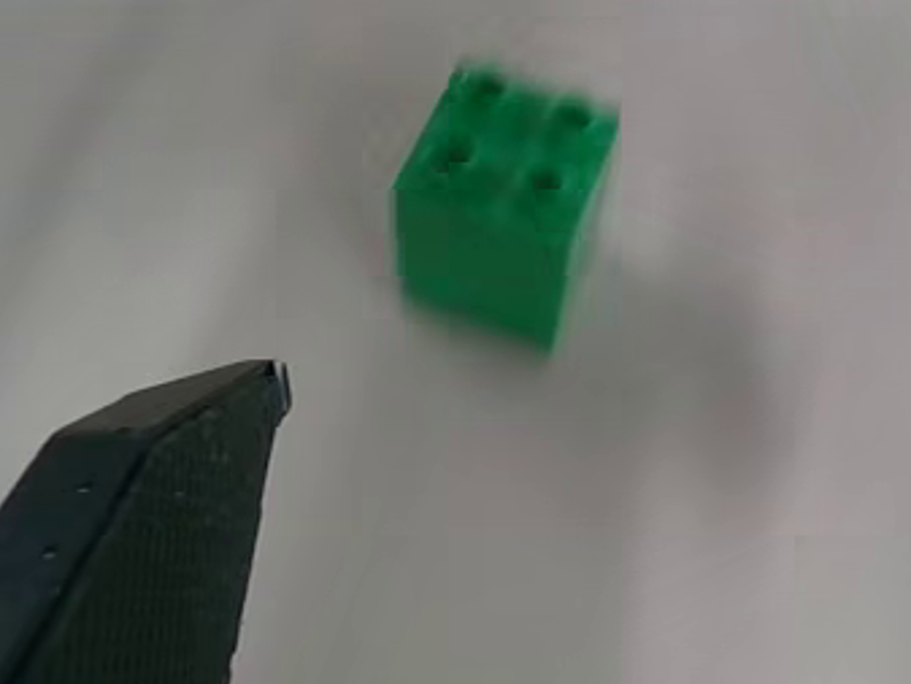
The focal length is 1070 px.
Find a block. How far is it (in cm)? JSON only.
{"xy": [506, 204], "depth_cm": 17.0}
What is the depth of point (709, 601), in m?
0.173
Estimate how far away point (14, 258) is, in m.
0.192
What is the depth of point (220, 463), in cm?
8.7
